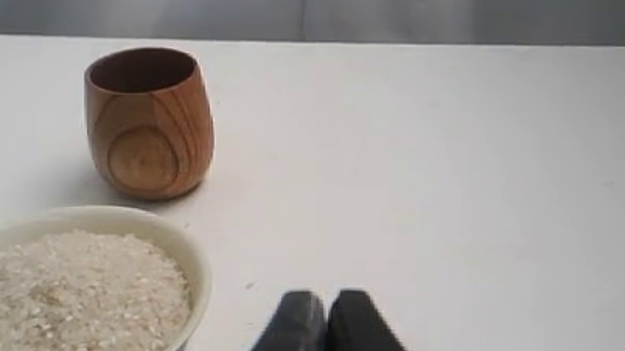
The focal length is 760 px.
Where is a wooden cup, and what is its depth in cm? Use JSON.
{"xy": [151, 139], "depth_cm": 43.9}
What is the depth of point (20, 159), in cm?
51.6
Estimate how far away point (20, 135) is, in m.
0.542
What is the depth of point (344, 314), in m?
0.116
